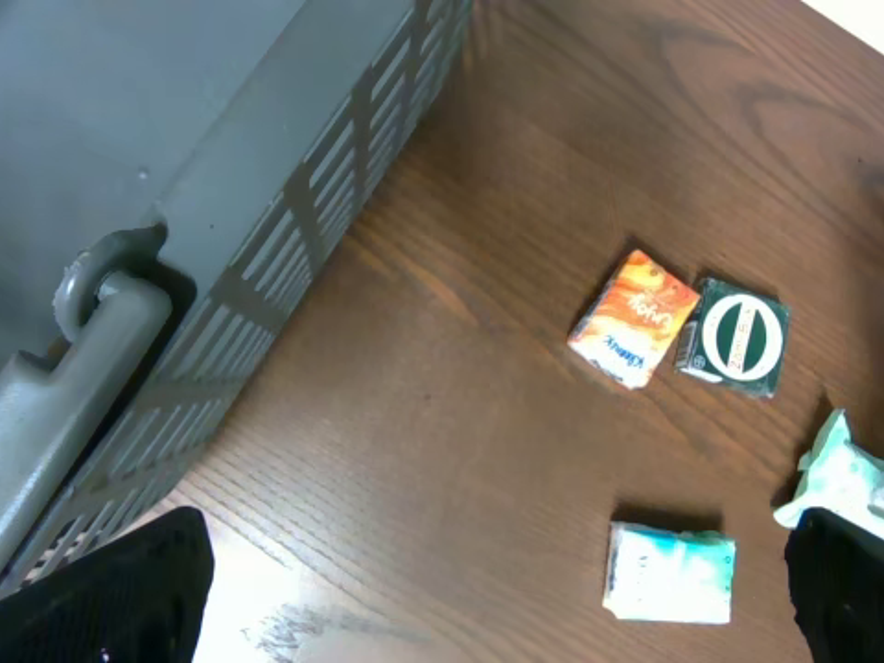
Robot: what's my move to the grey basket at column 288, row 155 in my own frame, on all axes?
That's 1.5 in left, 2.1 in up and 1.7 in forward.
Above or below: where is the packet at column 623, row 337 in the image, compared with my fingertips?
The packet at column 623, row 337 appears above the fingertips in the image.
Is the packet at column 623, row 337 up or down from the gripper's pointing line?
In gripper coordinates, pointing straight at the packet at column 623, row 337 requires the gripper to move down.
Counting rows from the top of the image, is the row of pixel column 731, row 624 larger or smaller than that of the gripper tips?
The row number is larger for pixel column 731, row 624.
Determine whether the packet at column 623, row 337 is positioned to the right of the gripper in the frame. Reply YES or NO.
YES.
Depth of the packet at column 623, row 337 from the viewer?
I'd estimate 14.4 in.
